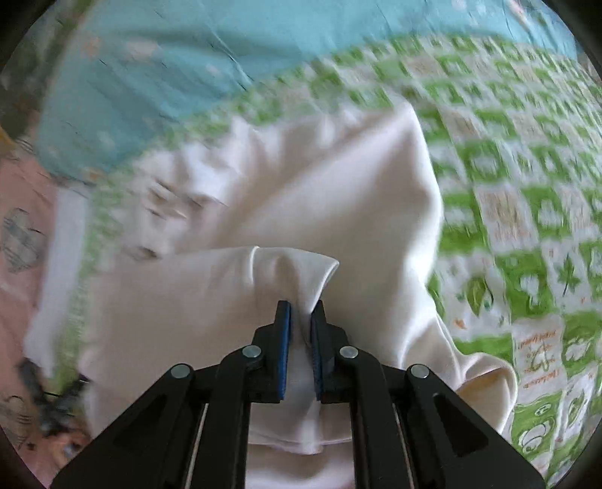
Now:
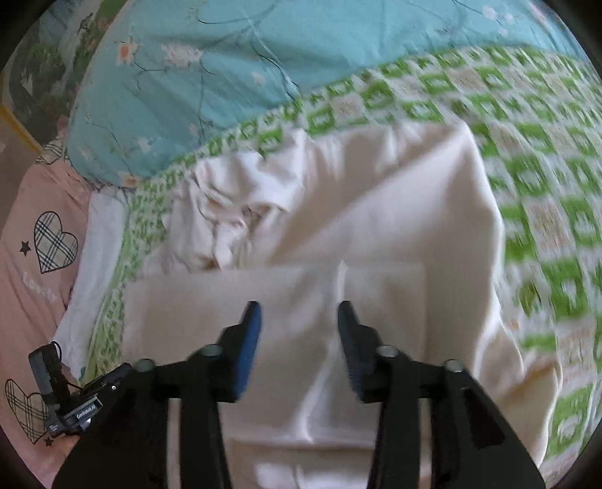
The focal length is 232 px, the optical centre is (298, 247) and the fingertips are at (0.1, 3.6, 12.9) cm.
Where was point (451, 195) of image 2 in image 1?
[385, 177]
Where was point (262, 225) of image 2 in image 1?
[201, 216]
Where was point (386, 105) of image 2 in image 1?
[334, 94]
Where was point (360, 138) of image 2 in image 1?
[298, 126]
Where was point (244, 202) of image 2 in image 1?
[183, 194]
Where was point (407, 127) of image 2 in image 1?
[346, 112]
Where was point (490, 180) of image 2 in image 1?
[435, 164]
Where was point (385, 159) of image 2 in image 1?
[319, 145]
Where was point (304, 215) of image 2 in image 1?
[240, 205]
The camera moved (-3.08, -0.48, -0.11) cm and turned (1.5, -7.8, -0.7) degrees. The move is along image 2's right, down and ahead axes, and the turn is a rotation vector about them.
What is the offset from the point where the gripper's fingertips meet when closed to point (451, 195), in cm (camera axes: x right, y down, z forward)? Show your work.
Same point in image 1: (385, 177)
Lens distortion: too large to triangulate
Depth by eye ≈ 14.1 cm
Right of the camera ≈ 11.3 cm
Down from the camera ≈ -3.9 cm
From the fingertips = (right, down, depth) - fingertips = (11.3, -3.9, 14.1) - (0.1, 3.6, 12.9) = (11.2, -7.5, 1.2) cm
Between the fingers? no
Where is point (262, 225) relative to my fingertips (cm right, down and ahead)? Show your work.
Same point in image 1: (201, 216)
Lens distortion: too large to triangulate
Depth by eye ≈ 21.9 cm
Right of the camera = (x - centre x) × depth / focal length = (262 - 298) × 21.9 / 232 = -3.4 cm
Down from the camera = (y - centre y) × depth / focal length = (225 - 247) × 21.9 / 232 = -2.1 cm
From the fingertips = (right, down, depth) - fingertips = (-3.4, -2.1, 21.9) - (0.1, 3.6, 12.9) = (-3.5, -5.7, 9.0) cm
Between the fingers? no
